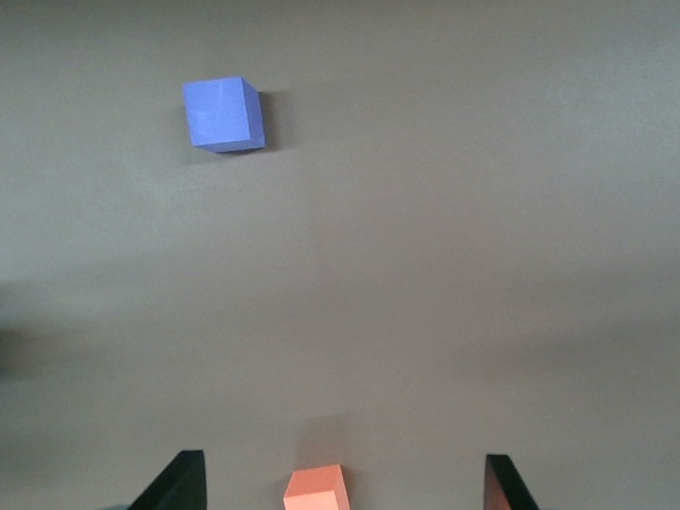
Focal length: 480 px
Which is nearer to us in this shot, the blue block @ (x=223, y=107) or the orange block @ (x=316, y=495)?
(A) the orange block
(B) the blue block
B
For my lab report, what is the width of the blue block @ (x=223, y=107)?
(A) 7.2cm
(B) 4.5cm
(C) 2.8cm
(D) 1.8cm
A
